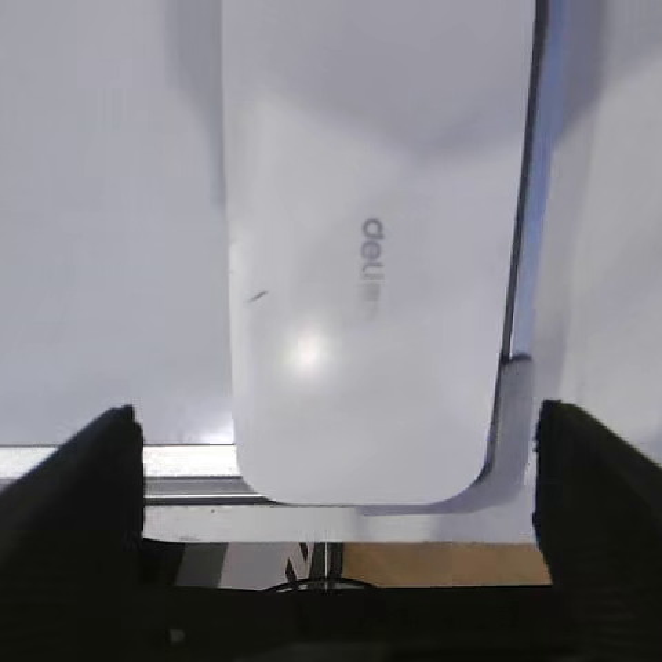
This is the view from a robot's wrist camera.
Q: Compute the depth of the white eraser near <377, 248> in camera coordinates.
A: 14.2 cm
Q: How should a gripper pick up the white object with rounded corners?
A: Grip it gently by its long sides
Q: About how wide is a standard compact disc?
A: About 12 centimetres
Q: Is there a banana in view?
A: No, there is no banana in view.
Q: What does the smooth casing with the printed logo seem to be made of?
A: Hard plastic
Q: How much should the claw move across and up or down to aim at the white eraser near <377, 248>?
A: 0.9 cm right / 2.5 cm up
